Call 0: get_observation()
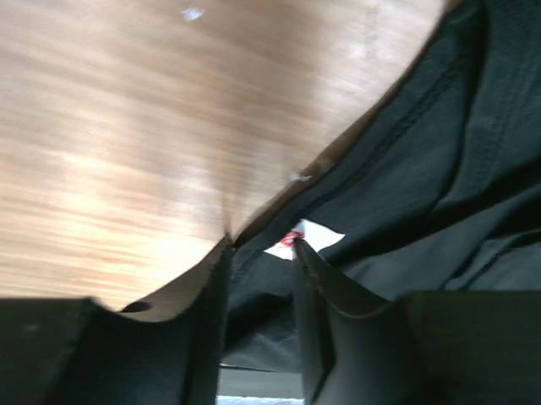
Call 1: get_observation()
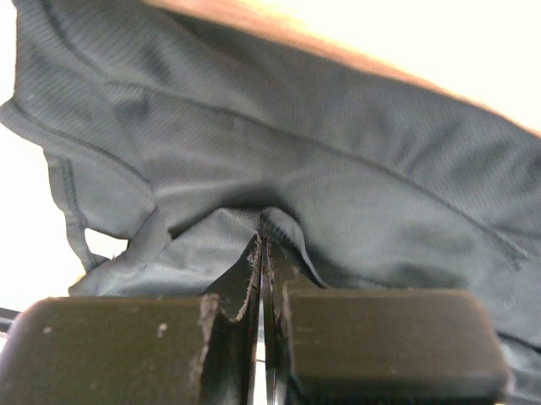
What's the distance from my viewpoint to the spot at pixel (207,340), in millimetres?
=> 33 millimeters.
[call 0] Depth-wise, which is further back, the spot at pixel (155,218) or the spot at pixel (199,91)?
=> The spot at pixel (155,218).
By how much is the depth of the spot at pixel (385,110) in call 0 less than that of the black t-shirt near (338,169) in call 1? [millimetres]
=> 33 millimeters.
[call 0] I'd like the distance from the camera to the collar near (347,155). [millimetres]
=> 111 millimeters.
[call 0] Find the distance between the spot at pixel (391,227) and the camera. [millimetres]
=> 141 millimeters.
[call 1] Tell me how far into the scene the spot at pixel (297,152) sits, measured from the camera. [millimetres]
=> 127 millimeters.
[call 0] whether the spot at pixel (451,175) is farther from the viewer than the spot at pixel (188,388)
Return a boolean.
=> True
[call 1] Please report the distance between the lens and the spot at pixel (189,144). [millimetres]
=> 128 millimeters.
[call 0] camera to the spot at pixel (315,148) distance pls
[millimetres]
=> 109 millimeters.
